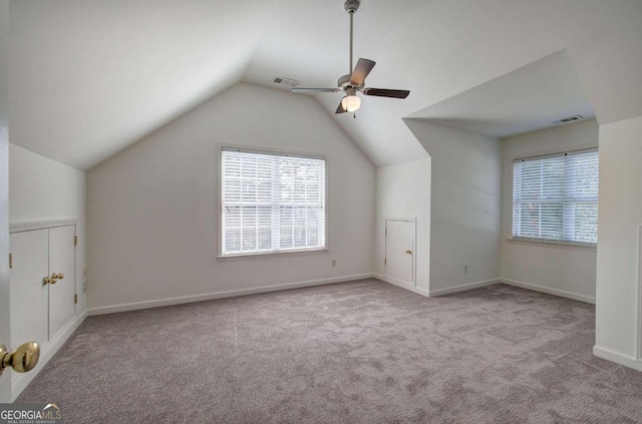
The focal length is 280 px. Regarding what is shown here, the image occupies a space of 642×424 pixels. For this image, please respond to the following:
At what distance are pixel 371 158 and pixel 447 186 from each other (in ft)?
4.61

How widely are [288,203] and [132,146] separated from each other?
2158mm

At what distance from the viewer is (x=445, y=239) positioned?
13.9ft

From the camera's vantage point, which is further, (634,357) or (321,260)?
(321,260)

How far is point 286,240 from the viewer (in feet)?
14.5

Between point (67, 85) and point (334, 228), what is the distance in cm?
368

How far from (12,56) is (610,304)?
435 cm

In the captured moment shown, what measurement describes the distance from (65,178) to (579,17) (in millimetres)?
4445

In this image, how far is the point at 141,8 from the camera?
5.33 ft

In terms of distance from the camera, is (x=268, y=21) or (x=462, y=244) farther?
(x=462, y=244)

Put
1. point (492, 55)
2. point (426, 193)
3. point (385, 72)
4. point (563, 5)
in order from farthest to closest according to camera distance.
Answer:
point (426, 193), point (385, 72), point (492, 55), point (563, 5)

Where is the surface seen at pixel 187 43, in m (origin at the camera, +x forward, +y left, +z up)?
(2.21, 1.06, 1.33)

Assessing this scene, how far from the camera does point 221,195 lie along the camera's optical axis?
12.9 ft

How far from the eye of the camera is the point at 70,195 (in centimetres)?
283

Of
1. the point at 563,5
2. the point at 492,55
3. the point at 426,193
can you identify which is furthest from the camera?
the point at 426,193

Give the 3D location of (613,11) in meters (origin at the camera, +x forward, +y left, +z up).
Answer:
(1.82, -1.90, 1.30)

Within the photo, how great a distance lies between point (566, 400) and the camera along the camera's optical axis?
1881 millimetres

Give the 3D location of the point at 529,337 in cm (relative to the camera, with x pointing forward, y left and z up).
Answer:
(279, -208, -125)

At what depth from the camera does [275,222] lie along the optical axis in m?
4.32

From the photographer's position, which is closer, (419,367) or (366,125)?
(419,367)

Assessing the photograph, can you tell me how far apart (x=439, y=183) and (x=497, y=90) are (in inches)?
60.3

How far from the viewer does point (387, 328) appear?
3006 millimetres

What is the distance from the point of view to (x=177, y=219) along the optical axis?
3.68m
